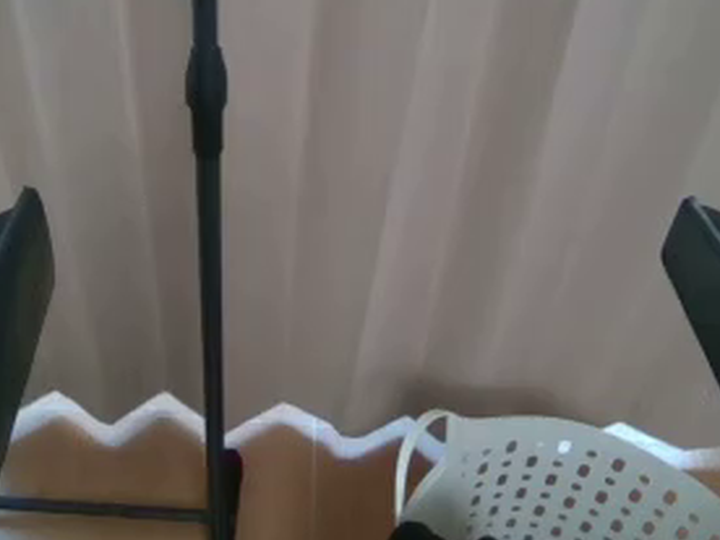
Input: Which lies at a shorter distance from the camera: the surface at (543, 256) or the surface at (551, 50)?
Output: the surface at (551, 50)
Input: Give the 3D distance separating the surface at (319, 249) and the surface at (543, 256). A rough figure will do.
Output: 0.31 m
Input: The surface at (319, 249) — depth? A rough figure will do.
Output: 1.20 m
Input: Between the surface at (296, 251) and the surface at (144, 434), what's closest to the camera?
Output: the surface at (296, 251)
Input: Which sits closer to the camera, the surface at (220, 361) or the surface at (658, 478), in this frame?
Output: the surface at (220, 361)
